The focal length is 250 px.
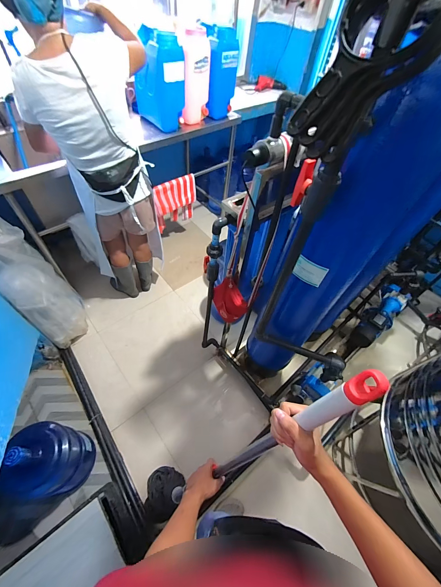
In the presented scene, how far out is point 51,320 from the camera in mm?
1279

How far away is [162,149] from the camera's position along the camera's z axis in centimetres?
184.3

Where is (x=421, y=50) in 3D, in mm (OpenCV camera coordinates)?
(258, -310, 329)

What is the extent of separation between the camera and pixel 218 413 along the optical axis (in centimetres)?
141.0

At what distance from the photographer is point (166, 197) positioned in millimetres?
1702

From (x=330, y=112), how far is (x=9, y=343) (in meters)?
1.115

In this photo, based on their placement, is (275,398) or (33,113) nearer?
(33,113)

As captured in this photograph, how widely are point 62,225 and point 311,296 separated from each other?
1370 mm

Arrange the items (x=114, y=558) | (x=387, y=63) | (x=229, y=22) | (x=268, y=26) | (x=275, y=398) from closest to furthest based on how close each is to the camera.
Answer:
(x=387, y=63) < (x=114, y=558) < (x=275, y=398) < (x=229, y=22) < (x=268, y=26)

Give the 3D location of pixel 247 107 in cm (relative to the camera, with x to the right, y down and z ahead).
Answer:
(20.3, -140.2, 190.7)

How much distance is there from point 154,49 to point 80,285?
1385 millimetres

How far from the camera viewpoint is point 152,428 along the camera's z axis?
50.87 inches

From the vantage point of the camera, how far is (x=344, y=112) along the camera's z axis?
376mm

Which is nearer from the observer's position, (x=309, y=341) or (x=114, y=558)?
(x=114, y=558)

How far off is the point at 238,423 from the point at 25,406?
112.3 cm

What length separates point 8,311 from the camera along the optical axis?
103.0 centimetres

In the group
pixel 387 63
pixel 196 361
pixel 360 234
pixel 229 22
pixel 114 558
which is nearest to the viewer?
pixel 387 63

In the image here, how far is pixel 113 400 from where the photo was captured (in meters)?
1.342

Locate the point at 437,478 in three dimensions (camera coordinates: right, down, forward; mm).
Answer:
(666, 571, 761)

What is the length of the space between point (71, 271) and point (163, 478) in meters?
1.382

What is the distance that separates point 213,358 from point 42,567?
107.9 cm

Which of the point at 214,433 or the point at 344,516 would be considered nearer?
the point at 344,516

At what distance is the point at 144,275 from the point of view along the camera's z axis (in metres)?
1.634
